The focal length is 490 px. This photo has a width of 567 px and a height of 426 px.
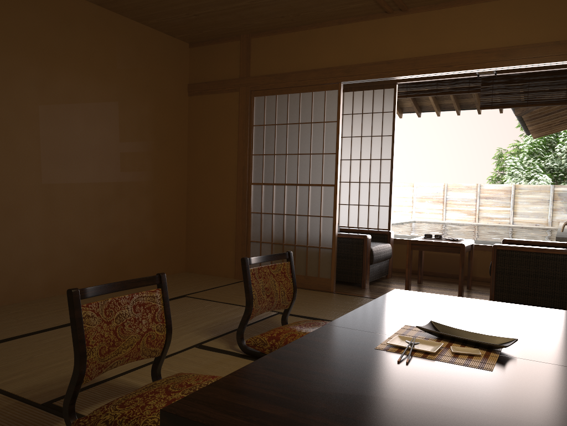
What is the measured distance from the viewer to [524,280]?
4104 mm

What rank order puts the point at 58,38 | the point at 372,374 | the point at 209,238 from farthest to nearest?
the point at 209,238 → the point at 58,38 → the point at 372,374

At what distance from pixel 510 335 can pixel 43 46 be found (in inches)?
152

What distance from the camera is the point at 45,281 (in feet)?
13.2

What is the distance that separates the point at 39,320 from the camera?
11.0 feet

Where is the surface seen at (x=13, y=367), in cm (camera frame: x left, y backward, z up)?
(135, -246, -72)

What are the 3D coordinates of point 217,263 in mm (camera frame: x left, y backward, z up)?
(703, -5259, -438)

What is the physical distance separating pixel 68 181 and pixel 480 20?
3.61 m

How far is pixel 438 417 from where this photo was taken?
1247mm

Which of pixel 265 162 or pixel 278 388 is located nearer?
pixel 278 388

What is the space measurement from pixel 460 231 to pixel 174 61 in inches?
220

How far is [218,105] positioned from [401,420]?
4.42 meters

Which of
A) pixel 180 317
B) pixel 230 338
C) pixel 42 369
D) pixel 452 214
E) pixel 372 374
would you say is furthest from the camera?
pixel 452 214

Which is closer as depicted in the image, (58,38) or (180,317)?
(180,317)

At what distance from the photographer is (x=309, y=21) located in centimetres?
453

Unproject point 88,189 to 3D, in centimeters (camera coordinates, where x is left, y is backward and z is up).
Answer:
(171, -432, 29)

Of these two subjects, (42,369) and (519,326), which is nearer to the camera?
(519,326)

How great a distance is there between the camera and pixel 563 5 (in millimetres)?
3591

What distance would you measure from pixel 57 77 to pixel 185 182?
1769 millimetres

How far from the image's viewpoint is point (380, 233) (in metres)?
5.49

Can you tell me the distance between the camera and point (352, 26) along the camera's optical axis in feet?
14.5

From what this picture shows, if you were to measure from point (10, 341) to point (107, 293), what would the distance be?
53.9 inches

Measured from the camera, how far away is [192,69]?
5336mm
